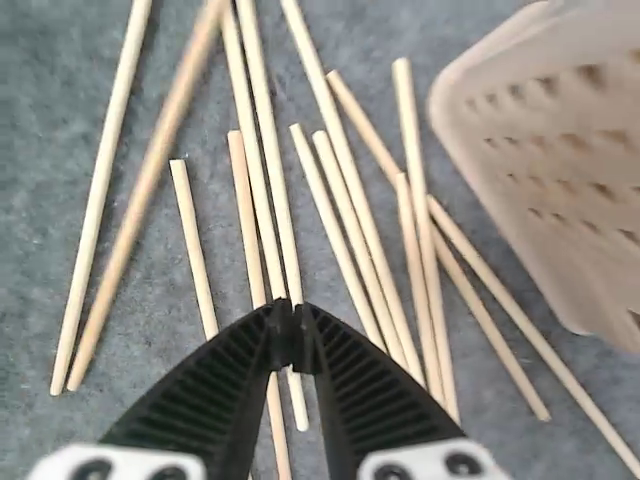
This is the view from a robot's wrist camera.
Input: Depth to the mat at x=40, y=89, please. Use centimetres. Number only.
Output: 16.8
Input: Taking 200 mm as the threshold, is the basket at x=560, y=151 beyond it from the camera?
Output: no
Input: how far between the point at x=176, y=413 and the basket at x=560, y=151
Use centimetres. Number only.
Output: 11.3
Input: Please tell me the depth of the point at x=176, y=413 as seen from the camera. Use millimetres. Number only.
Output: 87
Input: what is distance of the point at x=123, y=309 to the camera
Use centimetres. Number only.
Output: 18.9
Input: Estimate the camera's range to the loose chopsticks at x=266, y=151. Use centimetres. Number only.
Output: 18.1
